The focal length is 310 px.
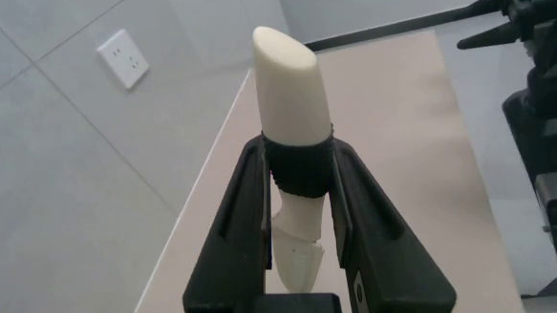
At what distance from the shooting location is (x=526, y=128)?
1.819ft

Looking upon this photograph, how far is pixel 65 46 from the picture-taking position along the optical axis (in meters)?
0.491

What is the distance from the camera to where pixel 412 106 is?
2.310ft

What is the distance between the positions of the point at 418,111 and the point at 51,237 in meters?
0.722

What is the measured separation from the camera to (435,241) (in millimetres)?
467

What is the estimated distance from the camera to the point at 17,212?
40.8 centimetres

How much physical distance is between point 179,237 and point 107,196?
0.581ft

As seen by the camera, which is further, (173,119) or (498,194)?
(498,194)

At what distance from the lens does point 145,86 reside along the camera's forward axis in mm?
645

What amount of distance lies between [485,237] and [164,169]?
602 mm

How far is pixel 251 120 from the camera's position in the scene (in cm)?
87.8

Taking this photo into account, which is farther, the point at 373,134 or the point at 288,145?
the point at 373,134

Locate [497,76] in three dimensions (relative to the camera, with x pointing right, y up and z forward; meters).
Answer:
(1.319, 0.481, 1.869)

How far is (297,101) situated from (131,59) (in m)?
0.619

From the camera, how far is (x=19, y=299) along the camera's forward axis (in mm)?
398

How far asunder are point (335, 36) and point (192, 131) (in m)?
1.794

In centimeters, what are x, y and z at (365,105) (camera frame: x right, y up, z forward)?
(21.2, 12.5, 76.1)

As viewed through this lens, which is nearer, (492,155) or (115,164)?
(115,164)

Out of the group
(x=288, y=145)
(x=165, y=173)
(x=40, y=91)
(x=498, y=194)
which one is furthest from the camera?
(x=498, y=194)

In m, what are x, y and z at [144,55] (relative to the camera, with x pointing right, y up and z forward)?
(-0.280, 0.211, 0.647)

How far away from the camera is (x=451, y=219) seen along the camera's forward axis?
48.5 centimetres

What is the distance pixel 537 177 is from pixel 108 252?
71.8 cm

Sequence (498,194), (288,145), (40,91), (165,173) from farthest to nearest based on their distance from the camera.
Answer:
(498,194), (165,173), (40,91), (288,145)
